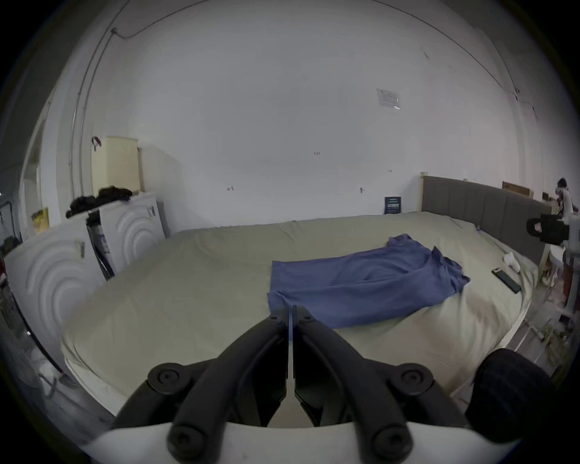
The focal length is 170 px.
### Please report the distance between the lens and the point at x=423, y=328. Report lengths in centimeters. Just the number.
26.9

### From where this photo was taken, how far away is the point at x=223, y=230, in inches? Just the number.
42.1

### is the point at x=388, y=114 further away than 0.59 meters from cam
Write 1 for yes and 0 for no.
1

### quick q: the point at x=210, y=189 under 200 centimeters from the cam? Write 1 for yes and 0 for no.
1

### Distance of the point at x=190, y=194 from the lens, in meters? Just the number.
1.176

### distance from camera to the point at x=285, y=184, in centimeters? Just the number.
119.4

